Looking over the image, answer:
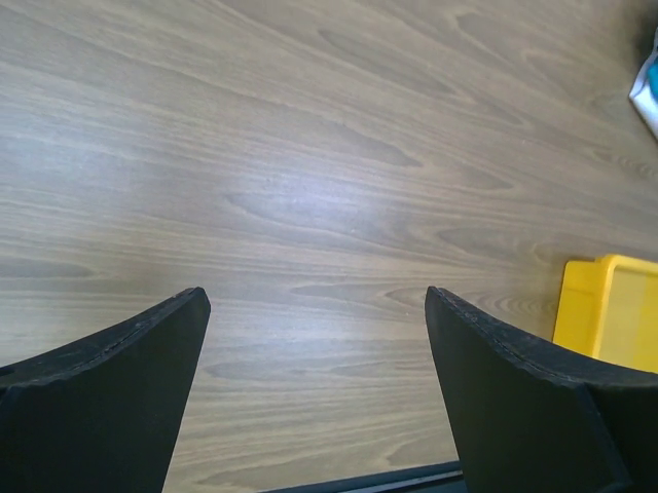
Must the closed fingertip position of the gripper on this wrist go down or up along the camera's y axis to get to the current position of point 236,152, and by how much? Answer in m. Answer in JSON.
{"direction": "up", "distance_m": 0.093}

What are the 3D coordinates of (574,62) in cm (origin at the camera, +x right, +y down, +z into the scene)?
(29.6, -23.2, 48.5)

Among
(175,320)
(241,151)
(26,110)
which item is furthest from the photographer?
(241,151)

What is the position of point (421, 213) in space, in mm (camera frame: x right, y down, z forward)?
(88, -39, 397)

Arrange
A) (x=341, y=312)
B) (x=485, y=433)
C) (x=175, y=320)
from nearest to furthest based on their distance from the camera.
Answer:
(x=485, y=433)
(x=175, y=320)
(x=341, y=312)

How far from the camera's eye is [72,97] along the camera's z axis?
0.835ft

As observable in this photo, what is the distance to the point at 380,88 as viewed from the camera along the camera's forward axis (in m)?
0.361

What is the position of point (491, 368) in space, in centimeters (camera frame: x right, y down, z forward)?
(3.7, 2.7, 9.2)

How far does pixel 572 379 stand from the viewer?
66 mm

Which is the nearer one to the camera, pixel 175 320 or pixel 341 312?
pixel 175 320

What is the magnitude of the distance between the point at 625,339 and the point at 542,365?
26.45 inches

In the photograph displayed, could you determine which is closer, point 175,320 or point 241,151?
point 175,320

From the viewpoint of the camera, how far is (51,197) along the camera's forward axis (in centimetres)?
25.5

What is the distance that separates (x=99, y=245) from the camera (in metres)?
0.270

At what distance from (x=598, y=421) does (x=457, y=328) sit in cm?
6.1

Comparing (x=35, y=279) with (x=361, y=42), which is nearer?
(x=35, y=279)

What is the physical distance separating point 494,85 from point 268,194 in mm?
279

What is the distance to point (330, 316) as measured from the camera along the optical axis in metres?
0.361

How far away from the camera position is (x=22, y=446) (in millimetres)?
62

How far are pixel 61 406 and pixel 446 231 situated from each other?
0.385 metres

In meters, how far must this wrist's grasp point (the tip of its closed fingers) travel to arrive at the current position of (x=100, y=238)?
0.195

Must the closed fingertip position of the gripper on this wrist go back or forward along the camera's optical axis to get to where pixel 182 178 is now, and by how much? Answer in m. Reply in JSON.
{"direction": "forward", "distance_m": 0.141}

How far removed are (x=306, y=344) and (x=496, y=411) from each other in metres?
0.273

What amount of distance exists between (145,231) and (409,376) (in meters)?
0.286

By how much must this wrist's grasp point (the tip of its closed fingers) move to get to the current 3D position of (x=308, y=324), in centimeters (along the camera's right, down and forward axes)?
(-1.4, 4.6, 20.2)

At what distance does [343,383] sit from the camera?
37.5 cm

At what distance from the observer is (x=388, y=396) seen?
40.2 centimetres
